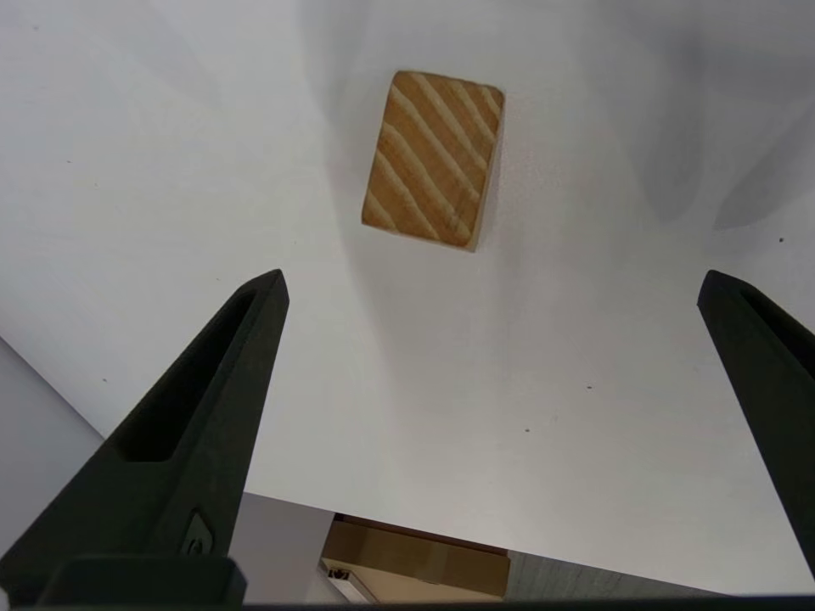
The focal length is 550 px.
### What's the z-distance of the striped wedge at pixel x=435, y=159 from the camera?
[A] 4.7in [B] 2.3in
A

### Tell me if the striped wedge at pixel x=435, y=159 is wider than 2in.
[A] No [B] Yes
A

